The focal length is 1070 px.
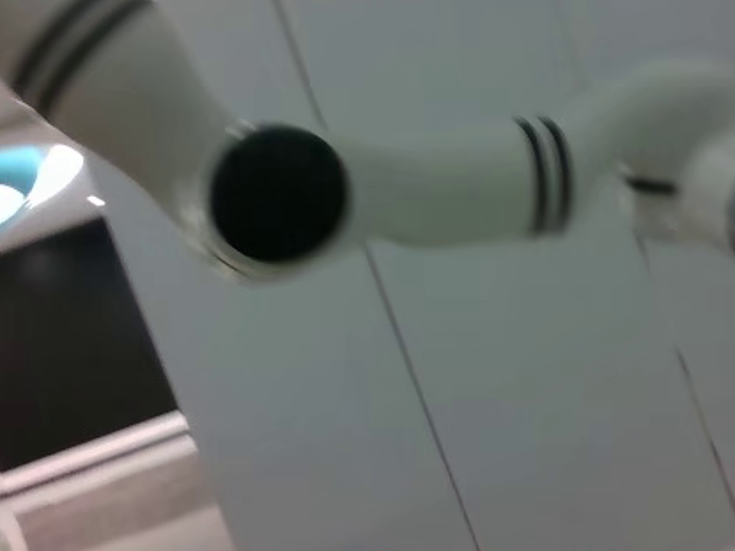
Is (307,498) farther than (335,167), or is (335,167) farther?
(307,498)

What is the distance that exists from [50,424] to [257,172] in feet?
12.89

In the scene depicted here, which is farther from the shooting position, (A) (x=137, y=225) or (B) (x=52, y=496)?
(B) (x=52, y=496)

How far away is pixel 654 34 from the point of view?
4.505ft

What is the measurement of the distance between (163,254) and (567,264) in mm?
597

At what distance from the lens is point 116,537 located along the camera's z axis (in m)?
3.99

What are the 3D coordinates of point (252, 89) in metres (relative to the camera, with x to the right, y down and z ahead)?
(-0.159, -0.259, 1.511)

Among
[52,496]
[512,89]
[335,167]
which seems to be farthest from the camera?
[52,496]

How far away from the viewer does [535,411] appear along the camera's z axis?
1.53m

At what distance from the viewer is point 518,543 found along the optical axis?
5.124 feet

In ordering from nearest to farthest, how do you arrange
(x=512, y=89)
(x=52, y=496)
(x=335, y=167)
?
1. (x=335, y=167)
2. (x=512, y=89)
3. (x=52, y=496)

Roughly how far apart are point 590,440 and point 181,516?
8.703 feet

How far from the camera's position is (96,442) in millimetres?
4121

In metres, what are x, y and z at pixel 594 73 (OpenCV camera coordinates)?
(0.297, -0.265, 1.396)

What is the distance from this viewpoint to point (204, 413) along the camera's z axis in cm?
165.9

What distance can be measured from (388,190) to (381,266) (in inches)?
42.65

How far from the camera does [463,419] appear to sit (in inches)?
61.31

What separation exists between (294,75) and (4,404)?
3.09 meters

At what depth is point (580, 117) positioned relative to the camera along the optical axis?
19.29 inches

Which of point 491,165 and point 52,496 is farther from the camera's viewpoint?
point 52,496

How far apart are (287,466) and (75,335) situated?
2.65m

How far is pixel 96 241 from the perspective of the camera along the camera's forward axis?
403.9 cm

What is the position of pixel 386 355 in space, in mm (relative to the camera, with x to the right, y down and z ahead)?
(28, 117, 1567)
